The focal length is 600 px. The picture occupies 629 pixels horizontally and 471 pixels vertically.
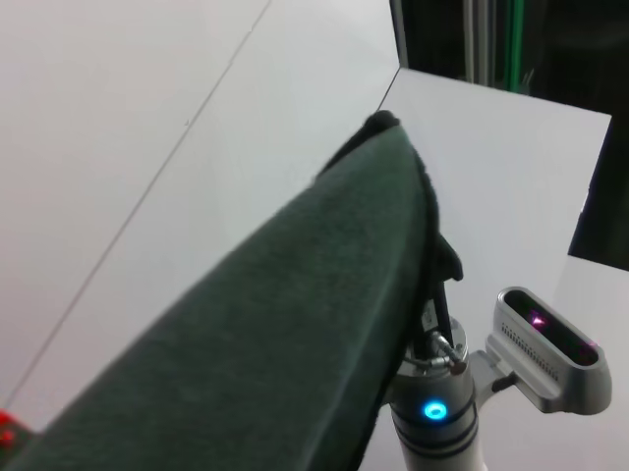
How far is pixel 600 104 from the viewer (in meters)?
2.905

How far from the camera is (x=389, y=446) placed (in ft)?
2.643

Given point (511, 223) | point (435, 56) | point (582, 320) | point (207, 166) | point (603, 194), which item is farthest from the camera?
point (603, 194)

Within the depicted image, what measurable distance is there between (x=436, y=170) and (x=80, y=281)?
0.640 metres

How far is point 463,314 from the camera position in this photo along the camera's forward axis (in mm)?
882

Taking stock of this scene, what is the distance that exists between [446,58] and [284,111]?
7.279 ft

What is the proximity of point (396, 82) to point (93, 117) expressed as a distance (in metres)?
0.706

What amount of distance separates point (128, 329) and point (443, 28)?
2.424 meters

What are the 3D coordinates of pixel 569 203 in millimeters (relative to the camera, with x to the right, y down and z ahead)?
(411, -56, 950)

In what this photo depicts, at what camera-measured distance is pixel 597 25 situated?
2.586 metres

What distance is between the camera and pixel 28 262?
496mm

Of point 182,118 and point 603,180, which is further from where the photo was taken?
point 603,180

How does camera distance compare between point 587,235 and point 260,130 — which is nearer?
point 260,130

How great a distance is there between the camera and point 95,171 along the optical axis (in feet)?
1.753

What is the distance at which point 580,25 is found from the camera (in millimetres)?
2614

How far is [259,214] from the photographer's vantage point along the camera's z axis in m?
0.806

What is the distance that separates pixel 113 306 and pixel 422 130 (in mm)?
649

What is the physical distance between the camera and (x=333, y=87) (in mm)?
905

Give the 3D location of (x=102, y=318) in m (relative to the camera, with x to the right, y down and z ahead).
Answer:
(-0.201, 0.078, 0.589)

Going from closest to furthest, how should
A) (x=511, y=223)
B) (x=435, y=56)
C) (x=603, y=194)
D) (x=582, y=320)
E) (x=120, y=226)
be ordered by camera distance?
1. (x=120, y=226)
2. (x=511, y=223)
3. (x=582, y=320)
4. (x=435, y=56)
5. (x=603, y=194)

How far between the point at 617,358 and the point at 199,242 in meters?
1.072

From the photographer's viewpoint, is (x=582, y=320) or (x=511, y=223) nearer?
(x=511, y=223)

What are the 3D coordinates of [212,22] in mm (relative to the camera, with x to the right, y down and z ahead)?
(-98, -225, 623)
